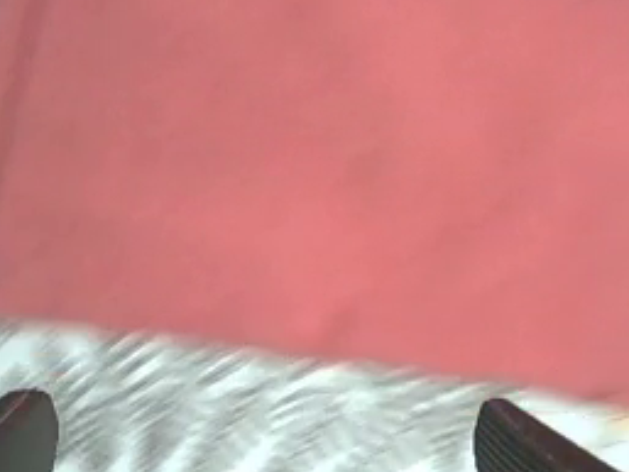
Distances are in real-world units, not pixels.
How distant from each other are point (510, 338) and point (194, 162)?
9.9 cm

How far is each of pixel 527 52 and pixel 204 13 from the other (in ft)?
0.258

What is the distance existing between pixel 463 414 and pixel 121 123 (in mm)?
124

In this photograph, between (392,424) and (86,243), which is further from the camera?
(392,424)

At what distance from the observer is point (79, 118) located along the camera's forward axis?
21.5 centimetres

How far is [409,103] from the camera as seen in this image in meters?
0.234

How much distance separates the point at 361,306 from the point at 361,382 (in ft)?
0.075

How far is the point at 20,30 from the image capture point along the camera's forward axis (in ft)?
0.676

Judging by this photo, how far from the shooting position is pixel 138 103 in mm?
217

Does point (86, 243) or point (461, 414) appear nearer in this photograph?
point (86, 243)

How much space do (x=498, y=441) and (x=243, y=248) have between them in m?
0.114

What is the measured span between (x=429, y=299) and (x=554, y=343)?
4.1cm

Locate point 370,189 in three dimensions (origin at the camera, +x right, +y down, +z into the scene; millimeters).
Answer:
(14, -11, 238)

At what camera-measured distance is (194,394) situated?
0.799ft

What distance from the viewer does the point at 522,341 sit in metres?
0.262

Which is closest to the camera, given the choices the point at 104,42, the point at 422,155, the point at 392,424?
the point at 104,42

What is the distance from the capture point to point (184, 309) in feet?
0.773

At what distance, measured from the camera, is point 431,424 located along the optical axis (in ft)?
0.872

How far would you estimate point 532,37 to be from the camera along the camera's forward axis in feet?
0.774

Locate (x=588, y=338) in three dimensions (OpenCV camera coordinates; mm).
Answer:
(75, 29, 267)

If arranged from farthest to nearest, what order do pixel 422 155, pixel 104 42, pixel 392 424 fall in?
pixel 392 424
pixel 422 155
pixel 104 42

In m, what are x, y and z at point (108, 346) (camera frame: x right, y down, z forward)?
(-0.051, 0.027, 0.233)

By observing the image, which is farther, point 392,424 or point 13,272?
point 392,424
